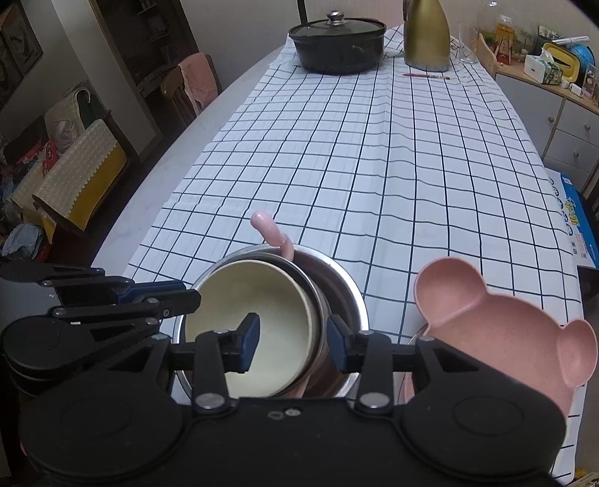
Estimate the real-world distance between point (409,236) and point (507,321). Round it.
Roughly 16 cm
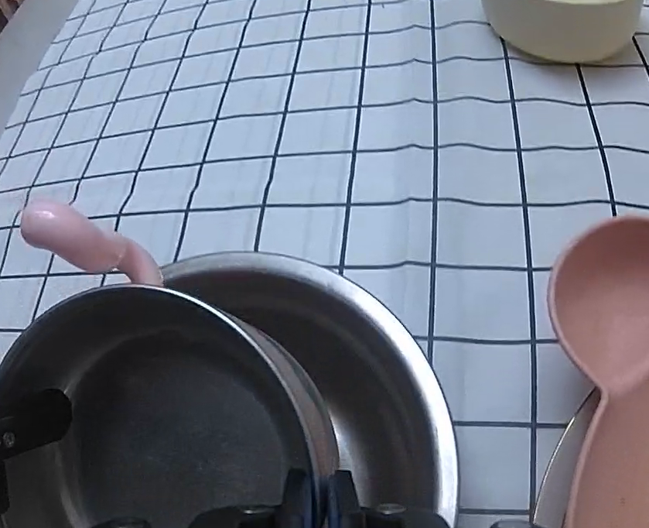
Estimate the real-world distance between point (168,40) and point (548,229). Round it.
Roughly 33 cm
